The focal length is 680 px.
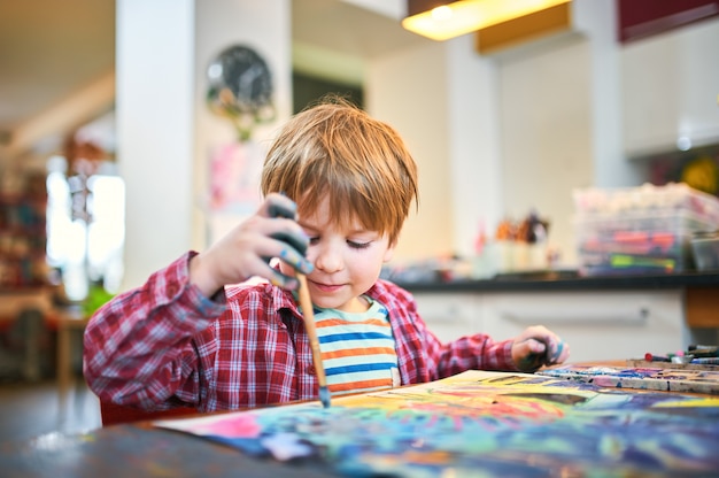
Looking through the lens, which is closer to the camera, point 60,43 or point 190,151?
point 190,151

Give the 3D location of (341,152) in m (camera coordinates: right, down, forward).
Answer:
(-0.02, -0.11, 0.84)

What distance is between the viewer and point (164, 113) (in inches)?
93.2

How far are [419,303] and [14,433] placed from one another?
107 inches

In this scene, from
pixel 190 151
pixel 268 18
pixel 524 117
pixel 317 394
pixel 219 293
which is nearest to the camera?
pixel 219 293

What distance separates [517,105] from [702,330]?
232 cm

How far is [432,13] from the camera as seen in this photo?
5.49 feet

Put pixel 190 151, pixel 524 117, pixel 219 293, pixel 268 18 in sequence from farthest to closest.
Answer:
pixel 524 117 > pixel 268 18 > pixel 190 151 > pixel 219 293

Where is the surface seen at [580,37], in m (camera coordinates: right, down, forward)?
(1.10, -1.00, 3.39)

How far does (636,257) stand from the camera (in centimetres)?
178

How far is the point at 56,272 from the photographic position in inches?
333

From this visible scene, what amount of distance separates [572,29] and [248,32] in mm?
1570

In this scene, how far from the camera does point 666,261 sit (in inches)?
68.3

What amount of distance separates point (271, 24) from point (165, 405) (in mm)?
2425

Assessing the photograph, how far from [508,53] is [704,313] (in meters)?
2.40

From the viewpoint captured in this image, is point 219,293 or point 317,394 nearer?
point 219,293

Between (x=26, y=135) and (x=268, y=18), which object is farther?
(x=26, y=135)

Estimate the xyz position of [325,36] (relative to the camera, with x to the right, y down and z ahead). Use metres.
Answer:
(-0.19, -1.13, 3.78)

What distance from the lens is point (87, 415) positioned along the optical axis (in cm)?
446

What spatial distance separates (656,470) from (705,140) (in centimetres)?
312

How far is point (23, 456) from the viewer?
0.42 meters

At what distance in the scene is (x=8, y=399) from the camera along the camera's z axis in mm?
5438

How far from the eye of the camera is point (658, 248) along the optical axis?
5.74 feet
